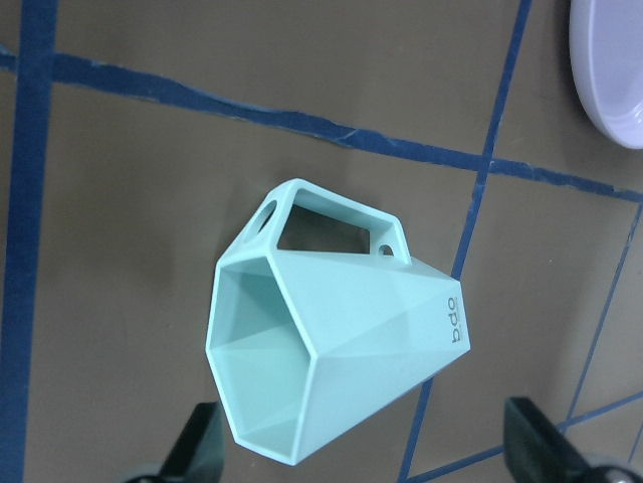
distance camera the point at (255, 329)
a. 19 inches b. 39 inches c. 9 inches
c
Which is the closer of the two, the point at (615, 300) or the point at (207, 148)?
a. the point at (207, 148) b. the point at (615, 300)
a
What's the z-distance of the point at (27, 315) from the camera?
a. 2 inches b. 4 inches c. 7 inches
c
